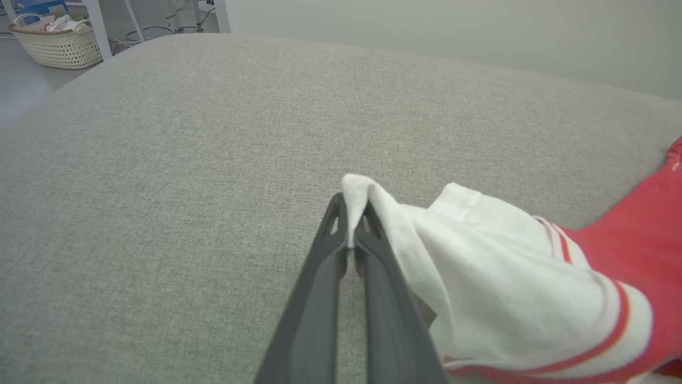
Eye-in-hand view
1. how far away is the spot at pixel <134, 327> from the camera in this shot
129 mm
2. Estimate the real-world distance between the spot at pixel <134, 327> and the spot at pixel <163, 126>.
158 mm
3. Identify whichever of the spot at pixel <163, 126> and the spot at pixel <609, 28> lies farther from the camera.
The spot at pixel <609, 28>
4. Estimate depth: the spot at pixel <609, 49>.
530 mm
